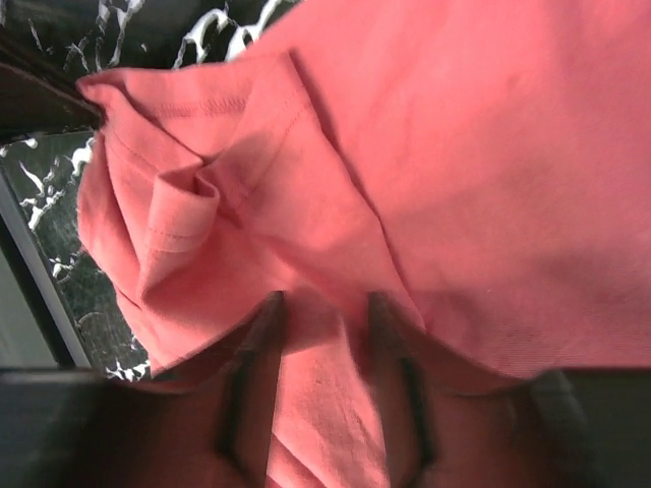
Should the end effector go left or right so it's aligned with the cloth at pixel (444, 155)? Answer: right
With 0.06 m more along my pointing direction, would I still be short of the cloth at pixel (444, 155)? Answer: nope
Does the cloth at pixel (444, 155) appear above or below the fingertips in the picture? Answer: above
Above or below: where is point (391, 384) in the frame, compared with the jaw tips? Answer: below
